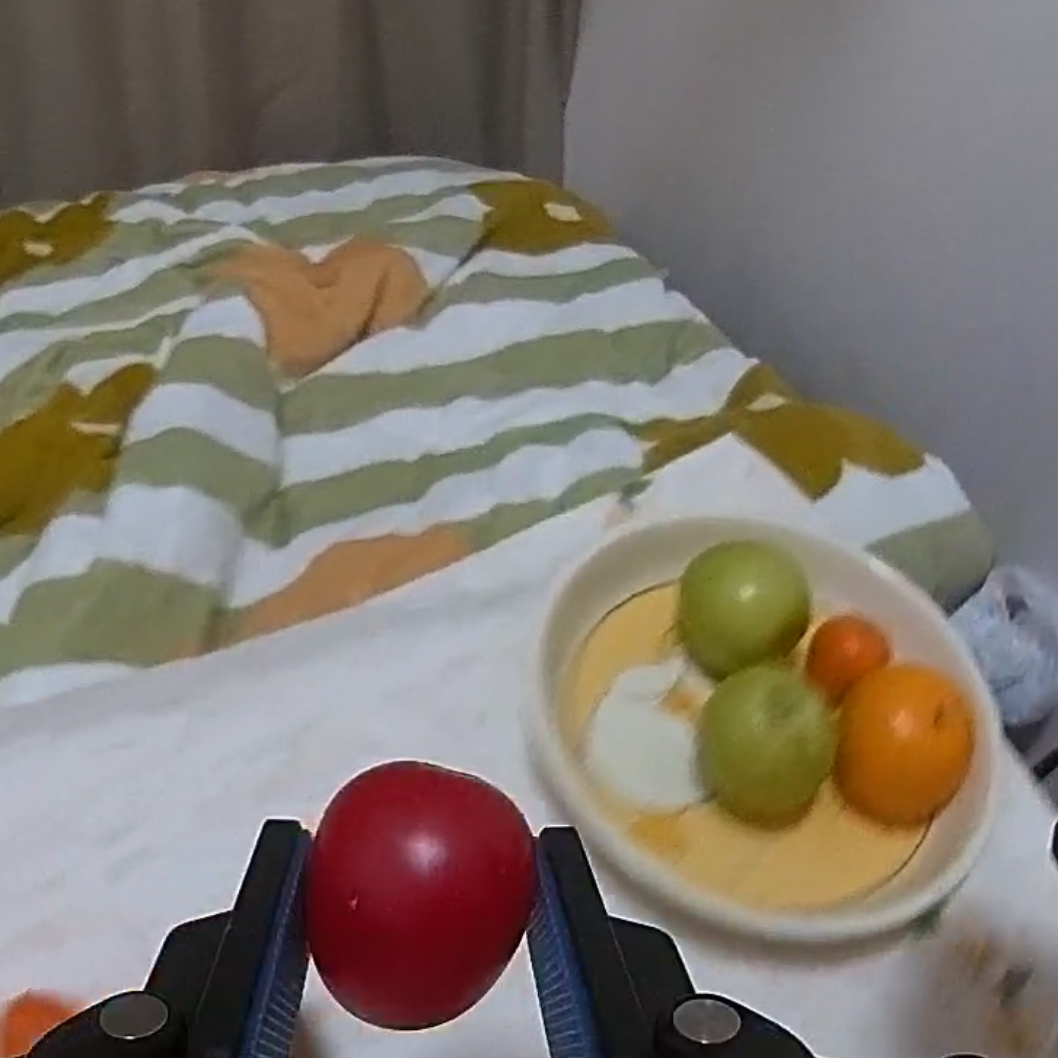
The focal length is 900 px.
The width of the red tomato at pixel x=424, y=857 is 2.8 centimeters.
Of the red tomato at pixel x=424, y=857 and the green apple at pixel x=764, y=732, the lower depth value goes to the red tomato.
